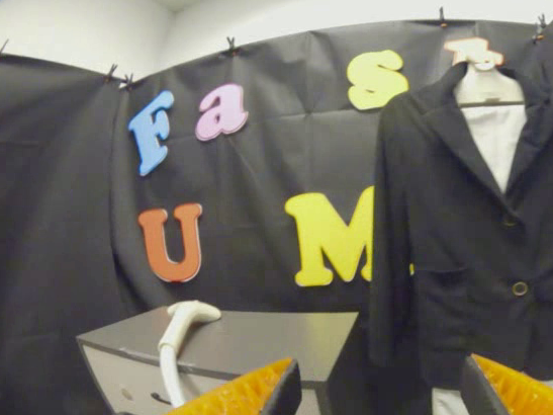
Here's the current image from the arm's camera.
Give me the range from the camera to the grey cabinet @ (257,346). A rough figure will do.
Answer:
49 cm
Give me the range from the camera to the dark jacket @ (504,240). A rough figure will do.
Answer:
41 cm
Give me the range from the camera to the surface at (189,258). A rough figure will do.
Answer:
112 cm
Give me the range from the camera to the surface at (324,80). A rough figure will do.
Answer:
99 cm
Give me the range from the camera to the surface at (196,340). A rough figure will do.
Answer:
52 cm
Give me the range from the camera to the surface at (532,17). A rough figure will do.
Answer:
85 cm
